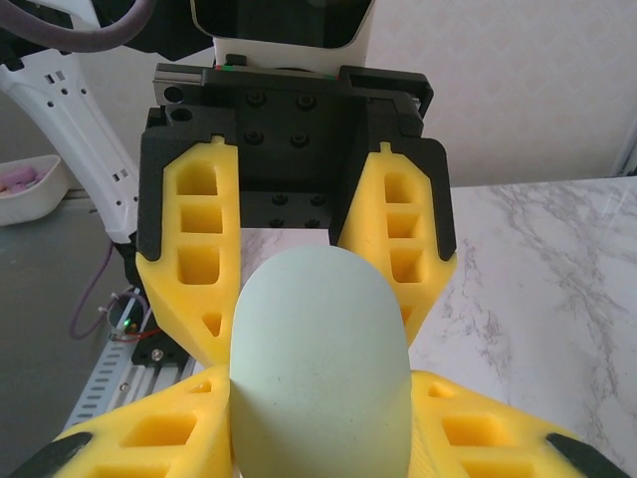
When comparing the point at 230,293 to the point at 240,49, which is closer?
the point at 230,293

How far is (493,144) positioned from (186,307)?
0.745m

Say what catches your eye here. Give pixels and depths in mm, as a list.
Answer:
- white tray [27, 194]: 706 mm

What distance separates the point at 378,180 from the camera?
0.117 meters

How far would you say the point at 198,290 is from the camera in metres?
0.099

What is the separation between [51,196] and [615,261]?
95.0cm

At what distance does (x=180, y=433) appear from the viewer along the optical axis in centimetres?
7.2

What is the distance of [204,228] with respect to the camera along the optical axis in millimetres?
109

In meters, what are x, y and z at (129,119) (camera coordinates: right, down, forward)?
(-0.341, -0.220, 0.705)

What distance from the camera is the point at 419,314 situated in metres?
0.110

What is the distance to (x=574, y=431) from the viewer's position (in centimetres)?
38.1

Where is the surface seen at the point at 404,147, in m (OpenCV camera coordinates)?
(0.027, -0.029, 0.122)

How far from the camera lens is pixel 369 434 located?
3.23 inches

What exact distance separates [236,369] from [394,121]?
3.49 inches

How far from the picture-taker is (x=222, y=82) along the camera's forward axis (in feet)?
0.401

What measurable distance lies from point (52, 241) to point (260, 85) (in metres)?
0.743

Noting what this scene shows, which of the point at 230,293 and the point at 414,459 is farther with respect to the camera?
the point at 230,293

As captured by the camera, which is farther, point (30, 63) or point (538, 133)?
point (538, 133)
